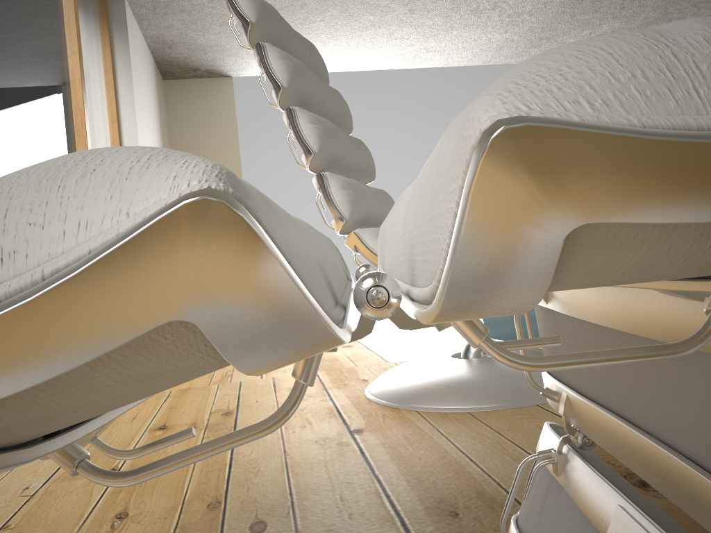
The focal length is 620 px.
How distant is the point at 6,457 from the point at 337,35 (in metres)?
6.04

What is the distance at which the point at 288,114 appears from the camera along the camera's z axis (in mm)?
1326

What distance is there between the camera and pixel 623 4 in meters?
5.80

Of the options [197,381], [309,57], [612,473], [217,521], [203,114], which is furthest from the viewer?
[203,114]

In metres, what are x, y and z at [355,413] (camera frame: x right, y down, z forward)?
(0.00, 0.35, 1.31)

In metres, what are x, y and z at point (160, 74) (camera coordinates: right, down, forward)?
(-2.04, -1.81, 6.41)

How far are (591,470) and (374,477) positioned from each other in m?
0.50

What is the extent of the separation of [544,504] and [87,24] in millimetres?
4239

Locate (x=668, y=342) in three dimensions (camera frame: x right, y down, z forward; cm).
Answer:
(17, 5, 33)

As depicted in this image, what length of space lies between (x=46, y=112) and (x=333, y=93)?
1.90m

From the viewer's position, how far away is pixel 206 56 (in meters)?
6.08

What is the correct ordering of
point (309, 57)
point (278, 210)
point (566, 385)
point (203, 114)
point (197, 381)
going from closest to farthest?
point (278, 210), point (566, 385), point (309, 57), point (197, 381), point (203, 114)

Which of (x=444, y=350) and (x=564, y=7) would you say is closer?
(x=444, y=350)

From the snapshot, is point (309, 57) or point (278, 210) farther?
point (309, 57)

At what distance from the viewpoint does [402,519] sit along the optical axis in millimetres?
768

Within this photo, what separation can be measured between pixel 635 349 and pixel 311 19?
18.4ft

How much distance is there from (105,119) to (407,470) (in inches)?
154

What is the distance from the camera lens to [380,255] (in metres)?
0.60

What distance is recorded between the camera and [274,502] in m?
0.86

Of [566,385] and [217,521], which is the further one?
[217,521]

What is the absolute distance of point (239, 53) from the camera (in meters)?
6.09

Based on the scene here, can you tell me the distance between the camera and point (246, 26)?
1348mm

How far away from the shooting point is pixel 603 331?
43 centimetres
